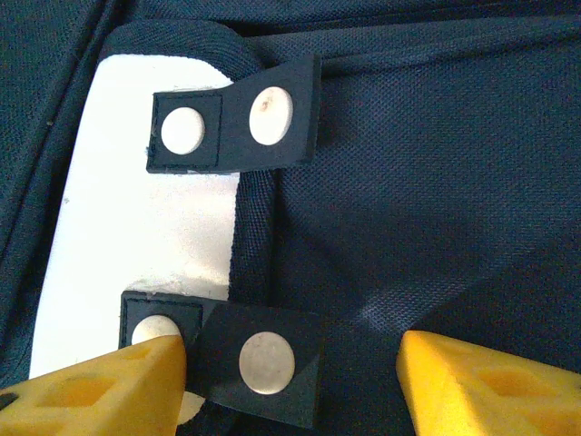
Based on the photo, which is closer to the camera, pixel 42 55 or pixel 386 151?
pixel 386 151

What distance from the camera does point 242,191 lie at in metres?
0.100

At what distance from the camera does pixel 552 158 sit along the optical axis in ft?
0.284

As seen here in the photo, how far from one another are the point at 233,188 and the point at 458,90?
66 mm

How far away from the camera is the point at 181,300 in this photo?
92 millimetres

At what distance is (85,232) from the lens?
0.106m

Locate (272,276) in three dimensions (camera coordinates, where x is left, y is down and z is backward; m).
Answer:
(0.006, 0.017, -0.101)

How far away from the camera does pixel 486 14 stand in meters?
0.095

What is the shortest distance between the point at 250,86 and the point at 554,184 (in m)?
0.080

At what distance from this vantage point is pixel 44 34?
0.423 feet

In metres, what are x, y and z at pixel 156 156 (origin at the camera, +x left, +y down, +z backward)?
(0.039, -0.017, -0.101)

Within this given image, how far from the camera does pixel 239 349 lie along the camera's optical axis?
0.282 feet

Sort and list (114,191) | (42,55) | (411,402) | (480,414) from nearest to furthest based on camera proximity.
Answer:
1. (480,414)
2. (411,402)
3. (114,191)
4. (42,55)

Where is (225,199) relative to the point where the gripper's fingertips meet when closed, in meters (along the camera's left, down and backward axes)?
(0.020, -0.041, -0.008)

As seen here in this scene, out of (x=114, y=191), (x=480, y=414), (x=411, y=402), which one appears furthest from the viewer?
(x=114, y=191)

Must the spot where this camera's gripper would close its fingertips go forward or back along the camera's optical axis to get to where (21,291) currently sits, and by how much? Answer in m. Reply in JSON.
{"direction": "forward", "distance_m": 0.021}

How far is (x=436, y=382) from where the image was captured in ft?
0.250

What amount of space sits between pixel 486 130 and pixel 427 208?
0.025 m

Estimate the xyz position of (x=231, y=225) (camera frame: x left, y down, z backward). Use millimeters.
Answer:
(17, 2, -99)

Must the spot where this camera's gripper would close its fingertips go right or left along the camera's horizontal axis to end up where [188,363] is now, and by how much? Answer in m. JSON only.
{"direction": "left", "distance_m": 0.028}

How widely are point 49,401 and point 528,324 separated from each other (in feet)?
0.343

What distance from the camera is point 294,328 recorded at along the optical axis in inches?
3.28

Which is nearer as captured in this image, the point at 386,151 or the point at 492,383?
the point at 492,383

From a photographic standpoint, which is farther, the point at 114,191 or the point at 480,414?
the point at 114,191

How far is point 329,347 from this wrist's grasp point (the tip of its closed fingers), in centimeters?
1.0

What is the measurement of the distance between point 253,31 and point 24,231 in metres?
0.098
